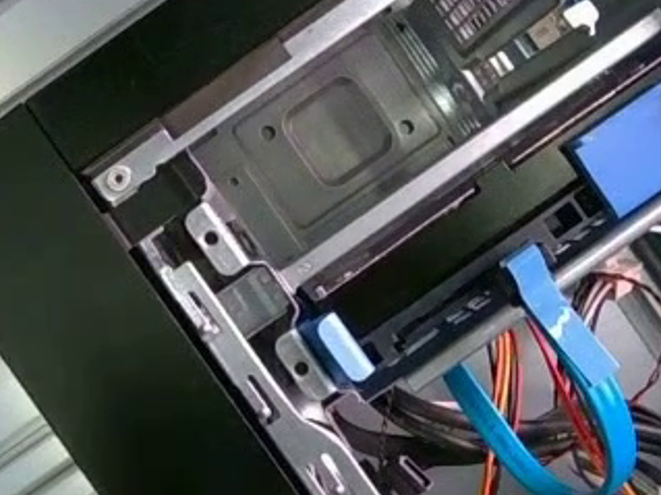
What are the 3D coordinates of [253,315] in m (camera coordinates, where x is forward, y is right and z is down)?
(0.191, -0.018, 0.016)

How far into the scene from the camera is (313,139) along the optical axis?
0.34 meters

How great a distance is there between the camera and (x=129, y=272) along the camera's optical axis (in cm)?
16.8

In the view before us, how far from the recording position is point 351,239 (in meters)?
0.19

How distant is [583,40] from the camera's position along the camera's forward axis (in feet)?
0.78

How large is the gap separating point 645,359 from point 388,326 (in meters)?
0.20

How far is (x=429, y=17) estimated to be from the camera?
0.34 metres

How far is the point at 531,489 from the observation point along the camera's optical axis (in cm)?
22.6

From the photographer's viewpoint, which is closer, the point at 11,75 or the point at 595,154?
the point at 595,154

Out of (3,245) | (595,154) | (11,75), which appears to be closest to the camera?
(3,245)

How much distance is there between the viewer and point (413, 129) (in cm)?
34.4

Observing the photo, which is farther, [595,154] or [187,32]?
[595,154]

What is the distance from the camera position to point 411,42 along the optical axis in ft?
1.13

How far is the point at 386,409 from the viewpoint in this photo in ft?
0.92

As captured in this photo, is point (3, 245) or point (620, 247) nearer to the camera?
point (3, 245)

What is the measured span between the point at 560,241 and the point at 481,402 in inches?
2.43

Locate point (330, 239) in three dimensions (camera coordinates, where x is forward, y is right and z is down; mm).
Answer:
(191, 0, -2)

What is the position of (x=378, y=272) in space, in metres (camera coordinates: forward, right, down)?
(0.193, 0.011, 0.006)

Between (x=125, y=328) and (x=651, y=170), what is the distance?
0.12 metres

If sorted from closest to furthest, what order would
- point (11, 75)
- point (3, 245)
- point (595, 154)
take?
point (3, 245), point (595, 154), point (11, 75)

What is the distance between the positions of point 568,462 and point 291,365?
7.70 inches

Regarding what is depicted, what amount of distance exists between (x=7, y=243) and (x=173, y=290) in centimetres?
3.6

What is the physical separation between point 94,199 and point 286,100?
179 millimetres
